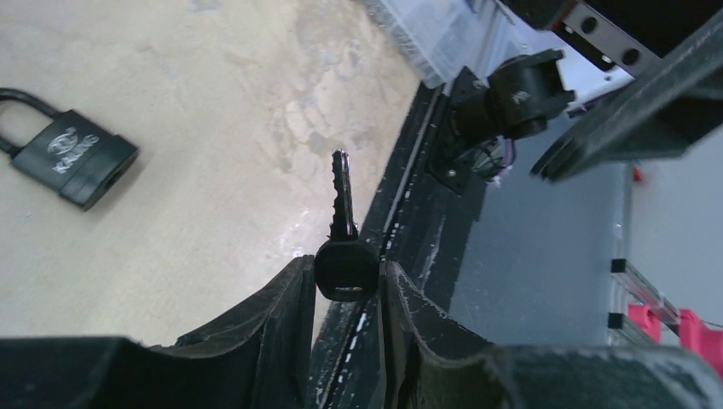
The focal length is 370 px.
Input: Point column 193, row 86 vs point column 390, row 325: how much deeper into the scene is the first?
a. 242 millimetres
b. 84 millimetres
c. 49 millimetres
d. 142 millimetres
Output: a
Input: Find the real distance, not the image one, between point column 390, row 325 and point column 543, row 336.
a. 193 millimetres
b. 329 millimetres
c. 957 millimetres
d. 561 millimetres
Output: d
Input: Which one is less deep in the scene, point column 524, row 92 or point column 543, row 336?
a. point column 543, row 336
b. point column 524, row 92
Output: b
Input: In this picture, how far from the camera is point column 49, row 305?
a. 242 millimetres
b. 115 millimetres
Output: a
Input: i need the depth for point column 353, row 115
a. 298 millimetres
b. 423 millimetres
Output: b
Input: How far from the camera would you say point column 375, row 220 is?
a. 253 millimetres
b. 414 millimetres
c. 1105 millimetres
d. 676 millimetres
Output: b
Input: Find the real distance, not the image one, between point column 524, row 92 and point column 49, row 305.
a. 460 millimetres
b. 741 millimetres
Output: a
